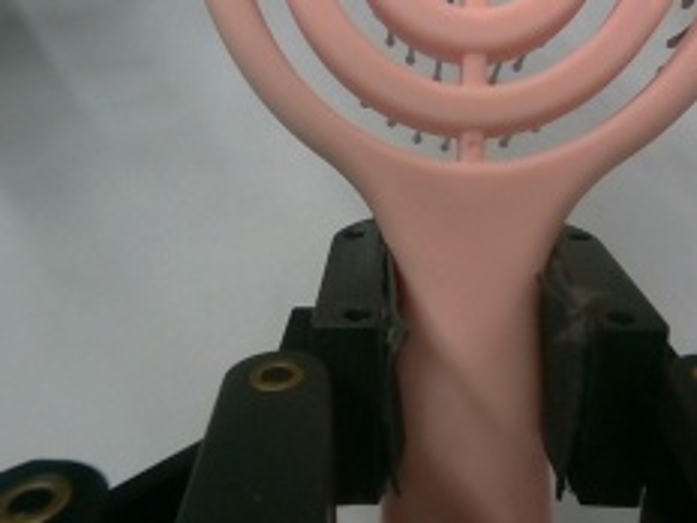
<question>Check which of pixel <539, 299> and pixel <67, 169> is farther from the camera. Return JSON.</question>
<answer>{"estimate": "pixel <67, 169>"}</answer>
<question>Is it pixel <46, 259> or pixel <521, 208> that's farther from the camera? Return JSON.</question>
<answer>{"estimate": "pixel <46, 259>"}</answer>
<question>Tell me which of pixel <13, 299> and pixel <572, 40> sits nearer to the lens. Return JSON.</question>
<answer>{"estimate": "pixel <13, 299>"}</answer>
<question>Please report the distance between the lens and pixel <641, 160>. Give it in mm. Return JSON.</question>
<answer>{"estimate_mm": 220}</answer>
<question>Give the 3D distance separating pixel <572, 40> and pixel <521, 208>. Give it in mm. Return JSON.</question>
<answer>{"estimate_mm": 209}</answer>
